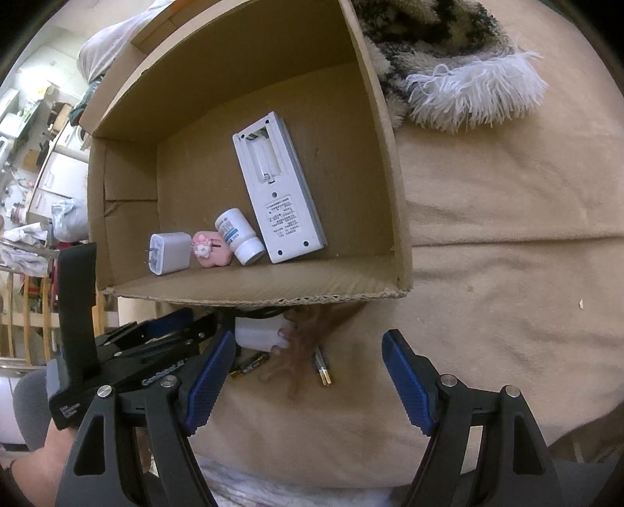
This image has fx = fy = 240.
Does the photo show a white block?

Yes.

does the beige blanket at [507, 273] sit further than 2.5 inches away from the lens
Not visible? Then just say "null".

Yes.

